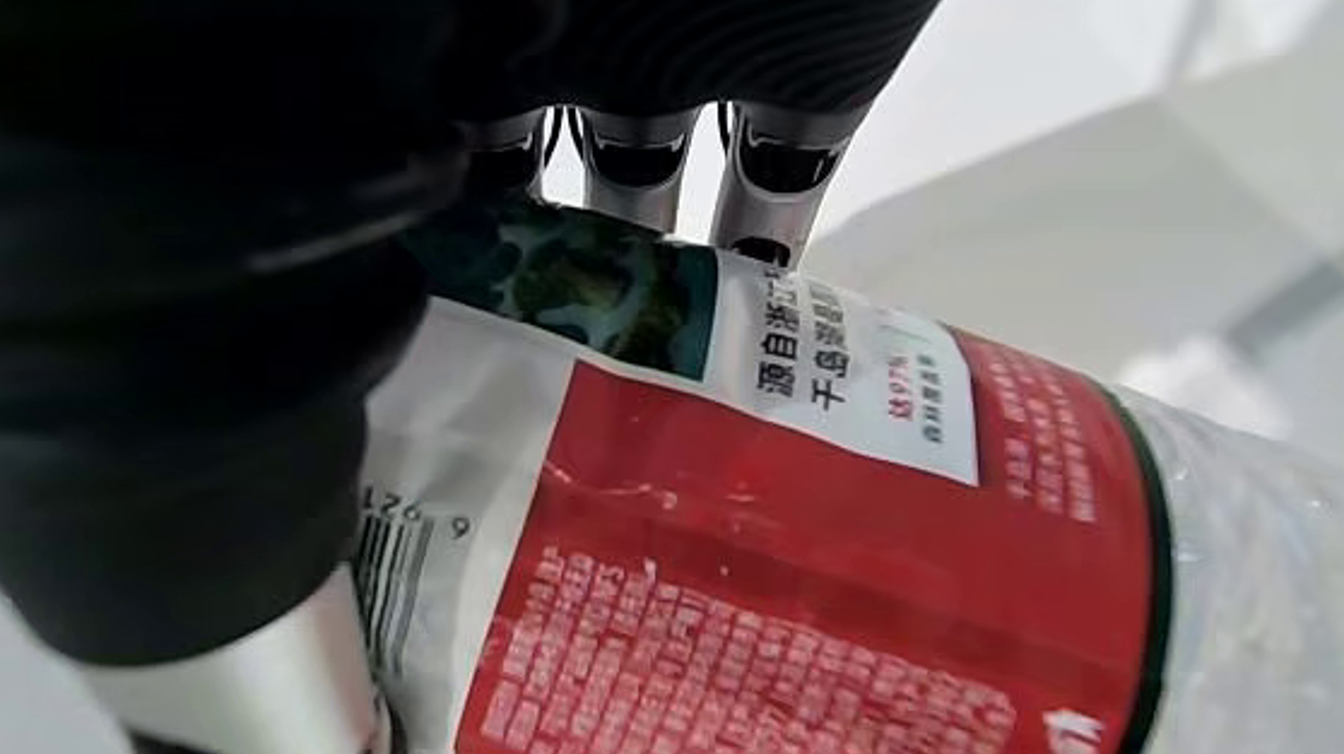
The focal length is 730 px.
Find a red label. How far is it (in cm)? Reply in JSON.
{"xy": [796, 663], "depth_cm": 8.3}
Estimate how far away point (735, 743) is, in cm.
8.5
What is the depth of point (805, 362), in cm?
9.4
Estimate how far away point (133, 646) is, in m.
0.07
